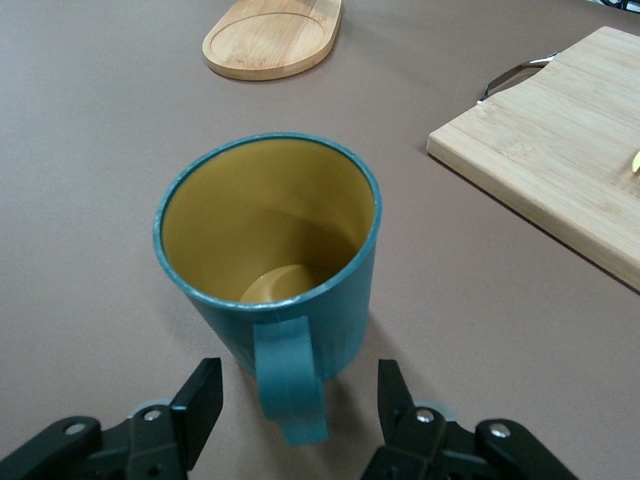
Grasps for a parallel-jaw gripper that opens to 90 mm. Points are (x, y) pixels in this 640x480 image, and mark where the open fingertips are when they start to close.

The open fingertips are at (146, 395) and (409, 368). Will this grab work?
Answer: No

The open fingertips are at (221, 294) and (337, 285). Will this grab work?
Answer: No

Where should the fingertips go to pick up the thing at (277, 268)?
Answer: [[179, 316], [385, 227]]

